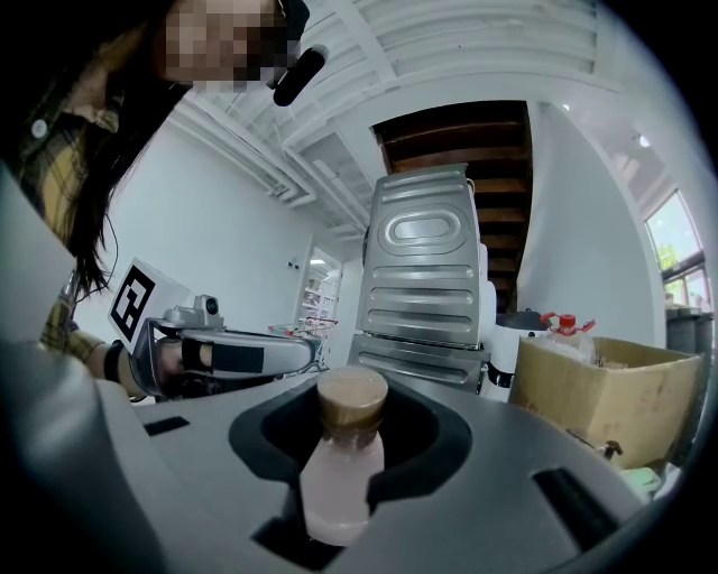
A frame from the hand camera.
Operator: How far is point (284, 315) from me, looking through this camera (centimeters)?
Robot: 196.1 cm.
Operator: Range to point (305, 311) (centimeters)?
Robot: 252.0 cm.
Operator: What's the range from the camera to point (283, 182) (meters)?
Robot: 1.553 m.
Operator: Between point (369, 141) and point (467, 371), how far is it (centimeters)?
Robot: 165.7 cm.
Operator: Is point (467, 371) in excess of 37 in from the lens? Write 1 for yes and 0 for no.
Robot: 0
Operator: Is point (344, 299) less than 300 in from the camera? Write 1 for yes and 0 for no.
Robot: 1
